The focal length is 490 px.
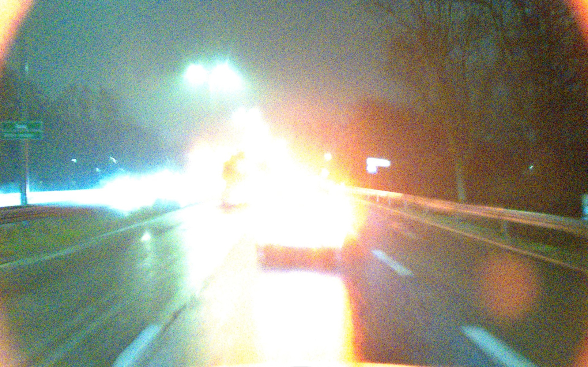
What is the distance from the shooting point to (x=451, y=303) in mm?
6360

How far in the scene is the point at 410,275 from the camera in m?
8.18

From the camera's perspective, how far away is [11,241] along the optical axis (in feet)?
35.3

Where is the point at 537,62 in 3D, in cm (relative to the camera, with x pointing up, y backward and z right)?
(426, -1870, 904)

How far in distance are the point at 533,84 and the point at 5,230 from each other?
17.9m

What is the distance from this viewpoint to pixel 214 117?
4250cm

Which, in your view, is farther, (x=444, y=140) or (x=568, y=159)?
(x=444, y=140)

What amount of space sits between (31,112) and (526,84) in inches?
650

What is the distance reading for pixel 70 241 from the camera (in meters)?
11.8

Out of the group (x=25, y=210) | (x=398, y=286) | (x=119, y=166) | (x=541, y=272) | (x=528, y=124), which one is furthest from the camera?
(x=119, y=166)

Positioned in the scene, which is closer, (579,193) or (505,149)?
(579,193)

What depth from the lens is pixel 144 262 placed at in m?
9.05

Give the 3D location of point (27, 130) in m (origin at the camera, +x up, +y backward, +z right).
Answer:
(1.20, -12.30, -6.76)

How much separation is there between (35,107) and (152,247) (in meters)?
4.52

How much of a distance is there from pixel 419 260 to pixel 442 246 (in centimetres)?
263

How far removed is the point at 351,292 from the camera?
271 inches

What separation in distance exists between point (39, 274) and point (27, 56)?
683cm

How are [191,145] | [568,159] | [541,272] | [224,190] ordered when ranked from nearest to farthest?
1. [541,272]
2. [568,159]
3. [224,190]
4. [191,145]

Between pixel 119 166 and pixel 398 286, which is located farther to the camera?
pixel 119 166

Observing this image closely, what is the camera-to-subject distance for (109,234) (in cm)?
1315

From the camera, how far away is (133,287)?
7014mm

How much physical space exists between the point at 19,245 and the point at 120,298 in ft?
19.1

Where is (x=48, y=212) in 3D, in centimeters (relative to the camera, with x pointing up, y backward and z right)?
(-80, -1288, -651)
